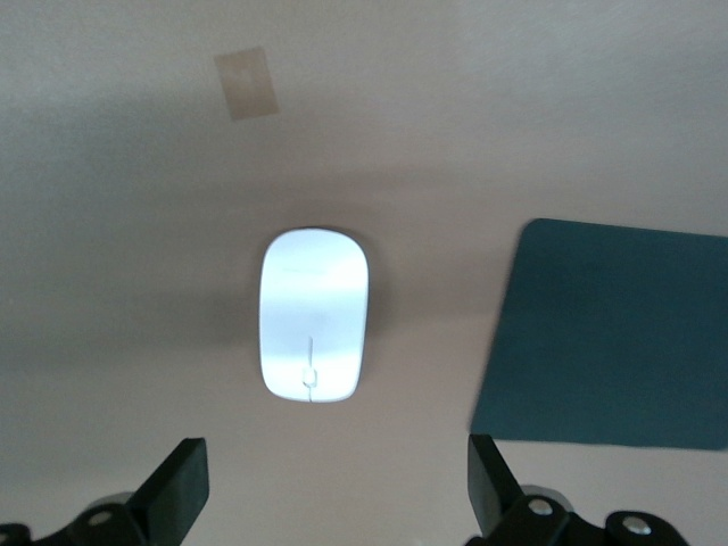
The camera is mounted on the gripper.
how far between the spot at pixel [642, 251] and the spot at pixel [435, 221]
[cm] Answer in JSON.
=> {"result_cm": 12.7}
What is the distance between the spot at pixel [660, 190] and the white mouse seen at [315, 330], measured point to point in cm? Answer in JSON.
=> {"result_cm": 20.9}
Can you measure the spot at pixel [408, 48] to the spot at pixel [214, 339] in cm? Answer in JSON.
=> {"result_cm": 19.7}
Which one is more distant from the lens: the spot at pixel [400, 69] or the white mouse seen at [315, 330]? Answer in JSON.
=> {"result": "white mouse seen at [315, 330]"}
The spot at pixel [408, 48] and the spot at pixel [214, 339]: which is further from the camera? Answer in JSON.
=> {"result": "spot at pixel [214, 339]"}
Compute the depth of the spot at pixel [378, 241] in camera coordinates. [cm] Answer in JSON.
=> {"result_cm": 25.0}
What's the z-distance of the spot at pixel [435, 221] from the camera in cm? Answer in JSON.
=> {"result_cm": 24.7}
